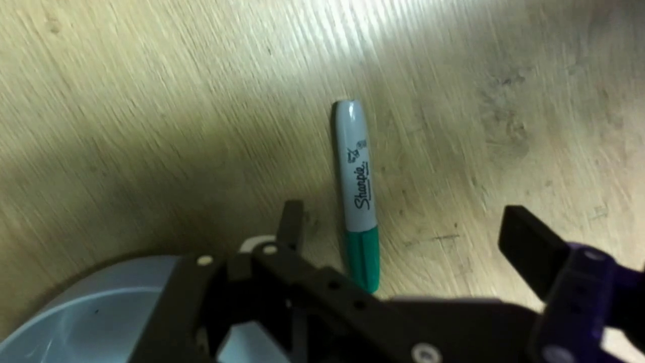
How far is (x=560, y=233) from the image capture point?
0.958 feet

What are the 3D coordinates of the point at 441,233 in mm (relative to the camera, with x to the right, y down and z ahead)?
(86, 37, 273)

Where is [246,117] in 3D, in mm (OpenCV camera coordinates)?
(-49, -41, 228)

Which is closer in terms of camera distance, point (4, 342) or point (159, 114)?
point (4, 342)

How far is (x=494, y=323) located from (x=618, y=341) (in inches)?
13.73

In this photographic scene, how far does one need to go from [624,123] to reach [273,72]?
0.261 metres

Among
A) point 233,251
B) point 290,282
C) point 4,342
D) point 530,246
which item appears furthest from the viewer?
point 233,251

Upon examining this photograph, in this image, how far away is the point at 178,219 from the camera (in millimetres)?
237

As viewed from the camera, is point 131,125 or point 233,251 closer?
point 131,125

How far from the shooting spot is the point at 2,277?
0.746ft

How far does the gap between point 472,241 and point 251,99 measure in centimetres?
19.1

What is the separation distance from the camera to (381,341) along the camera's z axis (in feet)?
0.235

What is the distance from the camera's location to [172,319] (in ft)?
0.281

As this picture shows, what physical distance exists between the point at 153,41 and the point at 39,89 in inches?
2.69

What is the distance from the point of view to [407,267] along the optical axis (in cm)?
27.6

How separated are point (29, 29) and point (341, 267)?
232 millimetres

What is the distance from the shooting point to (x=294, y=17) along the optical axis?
21.9 cm

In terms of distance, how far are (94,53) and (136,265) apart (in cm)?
12.3

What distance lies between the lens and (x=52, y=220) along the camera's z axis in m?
0.224

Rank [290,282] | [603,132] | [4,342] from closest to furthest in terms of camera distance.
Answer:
[290,282]
[4,342]
[603,132]

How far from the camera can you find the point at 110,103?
0.213 meters

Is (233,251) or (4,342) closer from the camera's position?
(4,342)

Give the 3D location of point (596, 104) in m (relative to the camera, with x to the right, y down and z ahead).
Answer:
(0.197, -0.057, 0.269)
